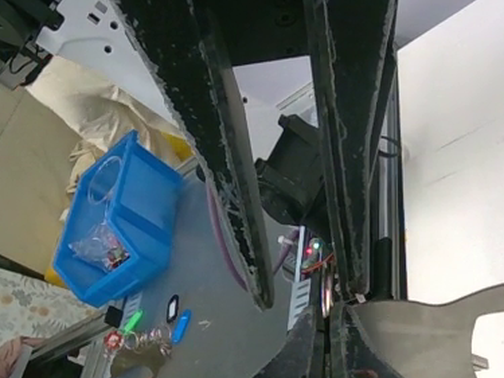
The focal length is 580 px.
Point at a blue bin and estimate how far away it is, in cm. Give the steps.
Pixel: (129, 184)
Endpoints: (65, 280), (174, 171)
Apparent span = √((174 - 65)² + (280 - 171)²) = 154 px
True span ≈ 24.3 cm
Depth = focal length × true span / apparent span = 580 × 24.3 / 154 = 91.5 cm
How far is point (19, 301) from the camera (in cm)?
241.8
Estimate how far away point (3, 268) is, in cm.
248.1
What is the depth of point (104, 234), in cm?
90.9
